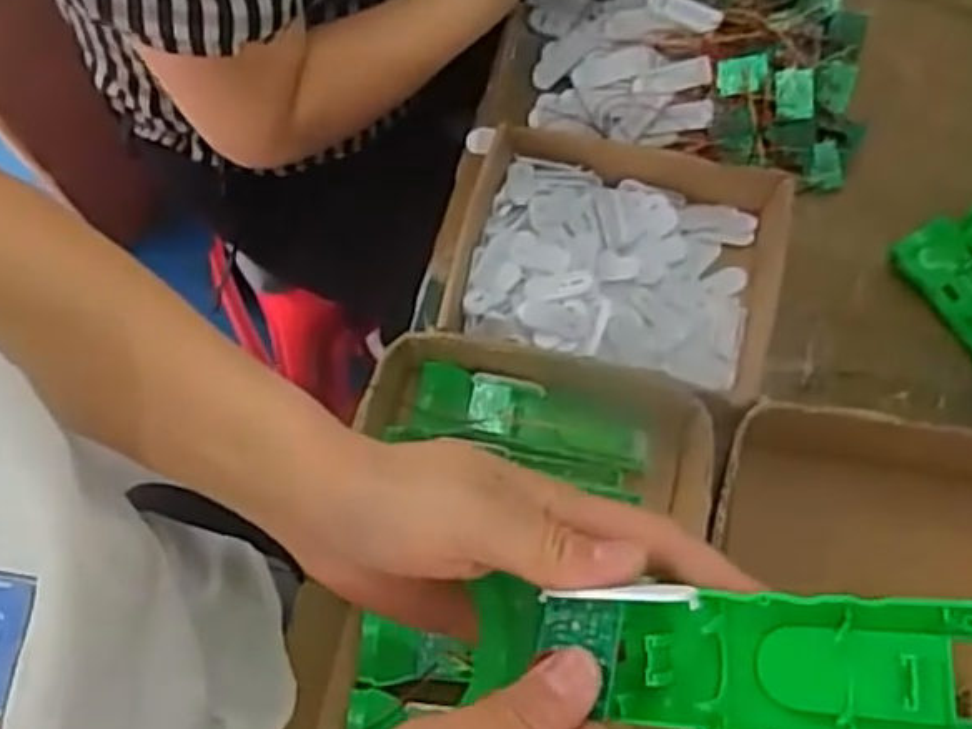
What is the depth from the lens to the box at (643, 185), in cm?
69.3
